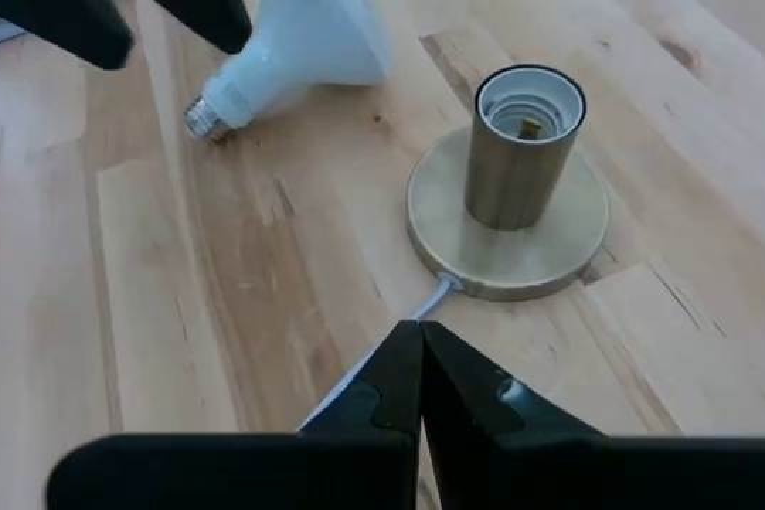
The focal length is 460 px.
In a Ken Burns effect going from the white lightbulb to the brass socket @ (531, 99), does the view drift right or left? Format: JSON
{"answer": "right"}

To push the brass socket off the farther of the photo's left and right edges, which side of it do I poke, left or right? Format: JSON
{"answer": "right"}

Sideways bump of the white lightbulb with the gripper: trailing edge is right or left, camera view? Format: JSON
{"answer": "right"}

